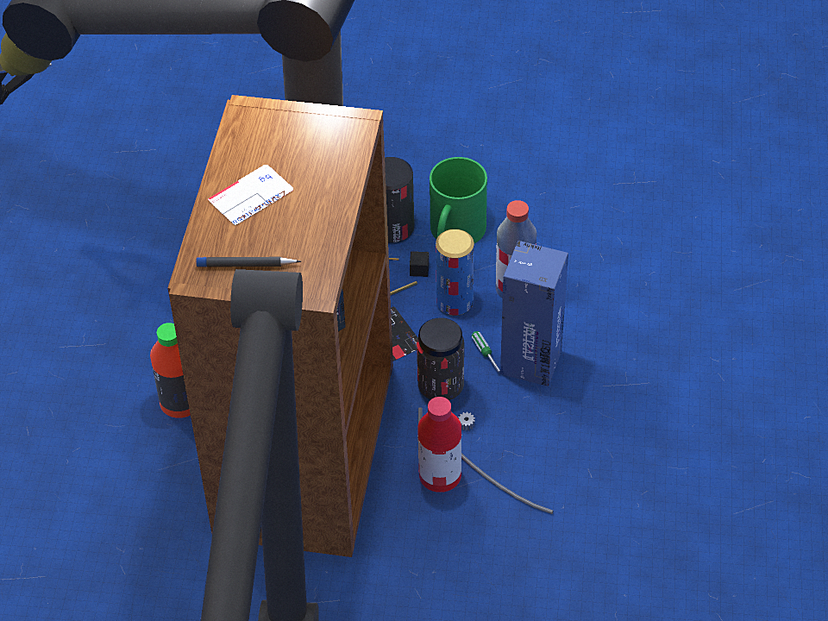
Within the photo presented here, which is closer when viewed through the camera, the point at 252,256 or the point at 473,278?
the point at 252,256

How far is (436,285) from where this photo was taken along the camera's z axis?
2.737 meters

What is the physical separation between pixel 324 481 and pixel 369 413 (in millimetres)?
267

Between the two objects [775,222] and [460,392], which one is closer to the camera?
[460,392]

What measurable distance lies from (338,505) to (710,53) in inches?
43.45

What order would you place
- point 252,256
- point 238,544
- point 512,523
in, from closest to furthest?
point 238,544 < point 252,256 < point 512,523

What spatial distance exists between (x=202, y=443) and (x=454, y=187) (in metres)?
0.687

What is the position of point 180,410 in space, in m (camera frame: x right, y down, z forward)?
(-0.320, 0.138, 2.644)

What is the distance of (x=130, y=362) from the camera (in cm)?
271.9

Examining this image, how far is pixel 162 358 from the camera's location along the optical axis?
2.569 meters

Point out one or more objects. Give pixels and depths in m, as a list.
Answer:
- block [419, 264]: 2.791 m
- mug [458, 197]: 2.879 m

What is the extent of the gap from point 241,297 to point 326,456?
445mm

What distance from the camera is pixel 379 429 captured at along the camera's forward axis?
8.652 ft

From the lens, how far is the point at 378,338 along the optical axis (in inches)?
103.80

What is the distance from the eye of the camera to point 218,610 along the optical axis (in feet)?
6.066

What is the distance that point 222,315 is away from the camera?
215.6 cm

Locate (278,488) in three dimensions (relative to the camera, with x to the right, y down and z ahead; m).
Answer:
(-0.149, 0.195, 2.114)

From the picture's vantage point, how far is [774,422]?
2635mm
